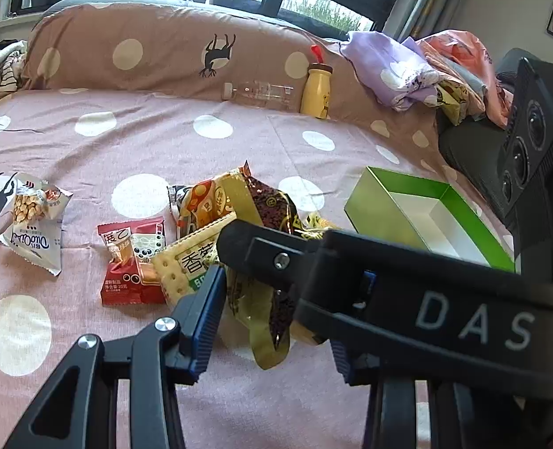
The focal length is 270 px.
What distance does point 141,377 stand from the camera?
56 mm

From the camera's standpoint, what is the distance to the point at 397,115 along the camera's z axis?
72.5cm

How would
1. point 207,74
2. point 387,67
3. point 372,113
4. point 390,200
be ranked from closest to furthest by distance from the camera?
point 390,200 → point 207,74 → point 387,67 → point 372,113

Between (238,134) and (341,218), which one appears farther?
(238,134)

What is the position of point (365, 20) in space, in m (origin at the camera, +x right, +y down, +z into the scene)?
(0.511, -1.145, 1.152)

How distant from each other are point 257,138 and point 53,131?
33.0 centimetres

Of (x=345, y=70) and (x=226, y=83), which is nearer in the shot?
(x=226, y=83)

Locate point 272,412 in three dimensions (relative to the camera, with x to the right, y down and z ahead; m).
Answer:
(-0.002, 0.131, 0.156)

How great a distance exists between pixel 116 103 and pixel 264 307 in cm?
44.7

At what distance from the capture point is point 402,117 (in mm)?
736

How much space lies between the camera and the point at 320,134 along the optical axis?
52.3 centimetres

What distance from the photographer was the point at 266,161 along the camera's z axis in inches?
15.30

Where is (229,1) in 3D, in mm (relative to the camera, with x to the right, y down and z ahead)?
(-219, -1019, 920)

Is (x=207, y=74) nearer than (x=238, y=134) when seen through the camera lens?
No

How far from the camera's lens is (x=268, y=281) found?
8.2cm

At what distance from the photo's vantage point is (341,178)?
0.420 m

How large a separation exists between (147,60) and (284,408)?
616mm

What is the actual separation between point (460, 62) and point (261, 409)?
108.8 cm

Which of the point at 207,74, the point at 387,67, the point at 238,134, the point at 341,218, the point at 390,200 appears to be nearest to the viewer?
the point at 390,200

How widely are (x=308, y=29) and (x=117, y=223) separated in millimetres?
1408

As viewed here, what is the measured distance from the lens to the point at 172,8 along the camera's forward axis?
0.419m

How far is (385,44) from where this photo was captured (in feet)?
2.169

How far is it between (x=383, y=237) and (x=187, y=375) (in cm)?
26.9
